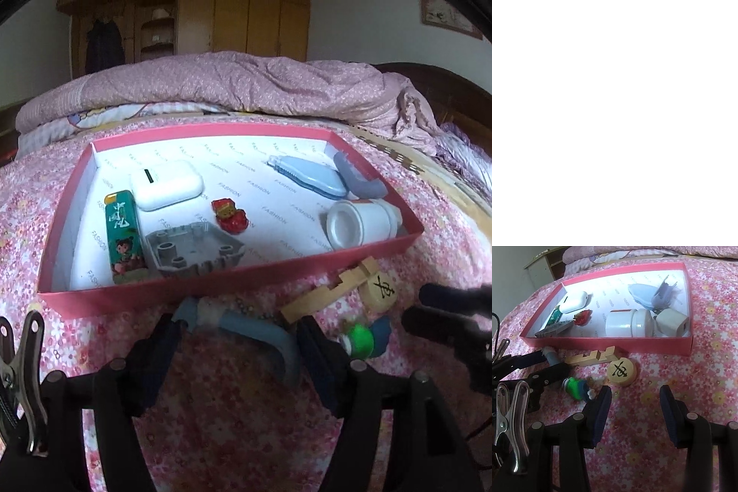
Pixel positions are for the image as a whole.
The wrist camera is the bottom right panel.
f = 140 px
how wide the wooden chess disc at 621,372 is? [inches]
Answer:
I'd put it at 1.2 in.
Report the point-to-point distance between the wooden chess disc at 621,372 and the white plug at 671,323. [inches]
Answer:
Close to 2.8 in.
